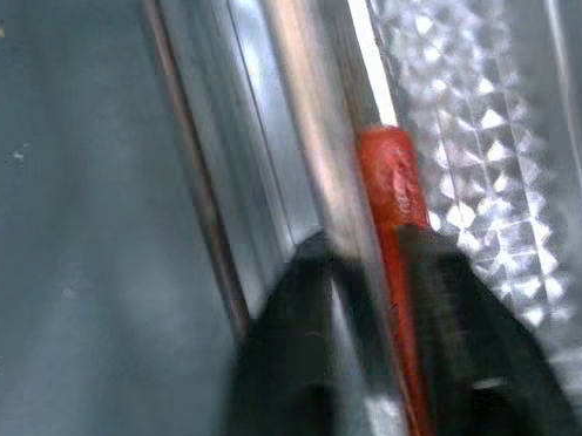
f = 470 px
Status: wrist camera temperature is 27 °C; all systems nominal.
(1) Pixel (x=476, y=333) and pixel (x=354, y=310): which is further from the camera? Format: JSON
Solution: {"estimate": "pixel (x=354, y=310)"}
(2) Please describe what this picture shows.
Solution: The picture shows a close view of a slender red object beside metallic bars and a shiny, textured panel, with blurred dark gripper fingers in the foreground.
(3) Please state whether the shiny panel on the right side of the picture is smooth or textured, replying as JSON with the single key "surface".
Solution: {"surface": "textured"}
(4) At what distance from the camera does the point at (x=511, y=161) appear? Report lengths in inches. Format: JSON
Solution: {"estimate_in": 8.3}
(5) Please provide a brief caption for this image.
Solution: Dark gripper near a slender red object
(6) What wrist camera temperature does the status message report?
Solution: The reported wrist camera temperature is 27 °C.
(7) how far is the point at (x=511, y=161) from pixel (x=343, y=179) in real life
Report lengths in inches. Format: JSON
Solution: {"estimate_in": 6.2}
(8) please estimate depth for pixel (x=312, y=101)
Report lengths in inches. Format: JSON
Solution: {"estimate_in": 3.4}
